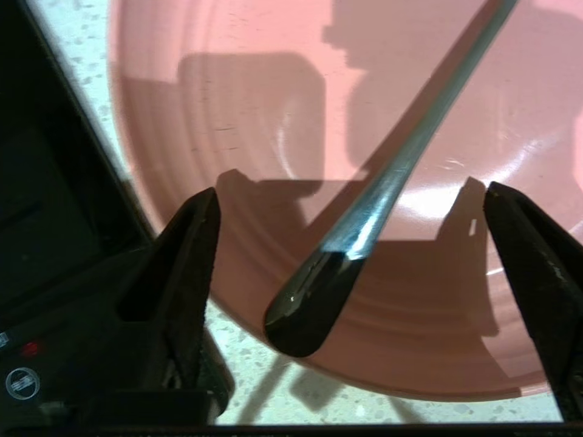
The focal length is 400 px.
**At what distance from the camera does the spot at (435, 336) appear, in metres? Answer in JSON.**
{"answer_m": 0.13}

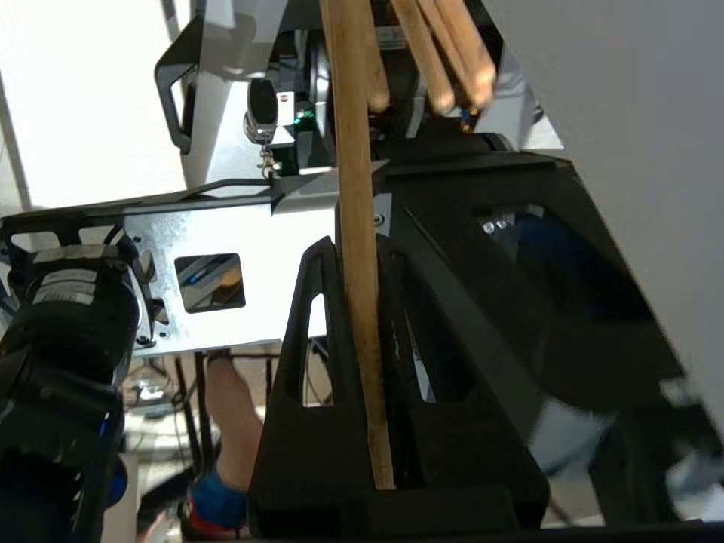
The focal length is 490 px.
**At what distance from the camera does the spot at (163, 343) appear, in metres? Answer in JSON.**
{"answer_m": 0.42}

